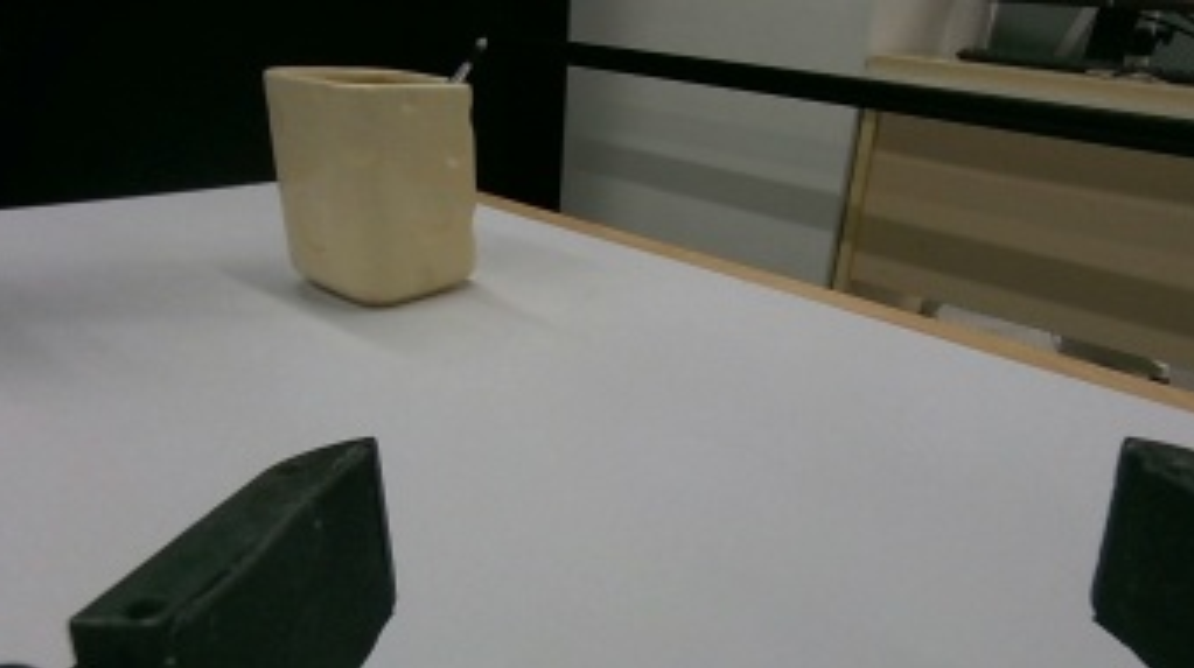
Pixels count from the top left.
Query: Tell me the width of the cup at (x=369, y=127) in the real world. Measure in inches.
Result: approx. 3.8 in
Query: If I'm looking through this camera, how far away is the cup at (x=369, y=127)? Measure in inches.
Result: approx. 14.1 in
